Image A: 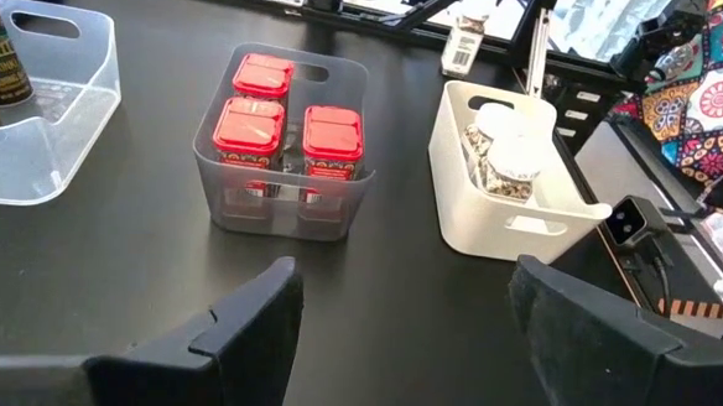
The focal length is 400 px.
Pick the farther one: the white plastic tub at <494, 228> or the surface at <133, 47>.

For the white plastic tub at <494, 228> versus the surface at <133, 47>, the deeper object is the surface at <133, 47>.

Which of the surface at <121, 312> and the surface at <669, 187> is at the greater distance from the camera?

Of the surface at <121, 312> and the surface at <669, 187>, the camera is farther from the surface at <669, 187>.

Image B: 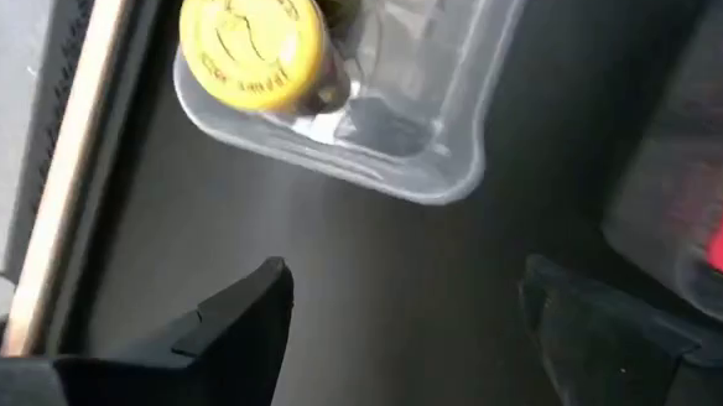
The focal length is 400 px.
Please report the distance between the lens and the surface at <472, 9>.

From where the picture was taken, the surface at <472, 9> is about 23.5 centimetres away.

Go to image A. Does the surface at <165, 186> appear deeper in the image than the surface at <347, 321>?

yes

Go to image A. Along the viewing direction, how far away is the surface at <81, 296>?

From the lens, the surface at <81, 296> is about 28.3 centimetres away.

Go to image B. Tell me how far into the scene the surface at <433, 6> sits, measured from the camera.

The distance from the camera to the surface at <433, 6> comes out to 23.5 centimetres.

